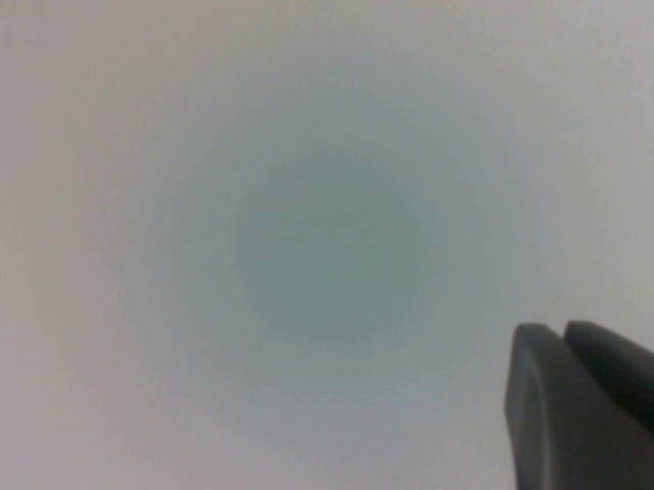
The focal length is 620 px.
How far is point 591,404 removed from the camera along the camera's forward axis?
0.075 meters

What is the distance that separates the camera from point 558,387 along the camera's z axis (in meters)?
0.081

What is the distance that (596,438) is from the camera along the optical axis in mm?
63

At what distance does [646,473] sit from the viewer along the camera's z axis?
0.165 ft

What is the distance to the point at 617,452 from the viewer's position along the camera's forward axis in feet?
0.189

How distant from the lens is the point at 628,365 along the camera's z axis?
0.092 m
